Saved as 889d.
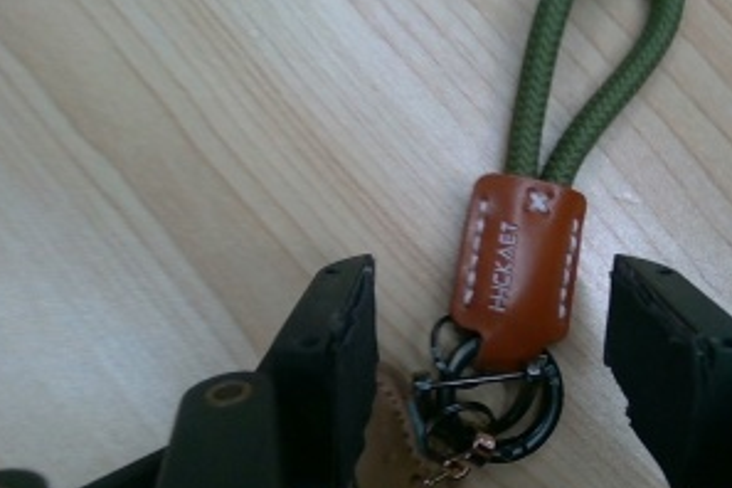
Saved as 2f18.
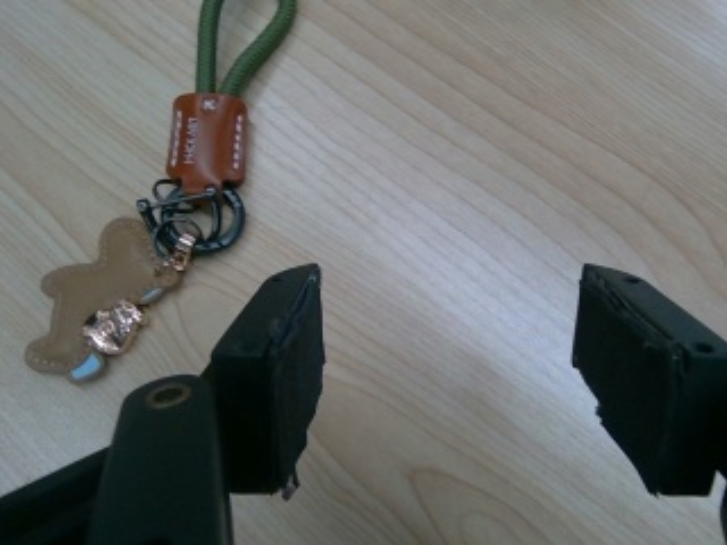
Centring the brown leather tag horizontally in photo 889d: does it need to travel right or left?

Left

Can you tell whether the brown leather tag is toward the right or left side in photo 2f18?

Left

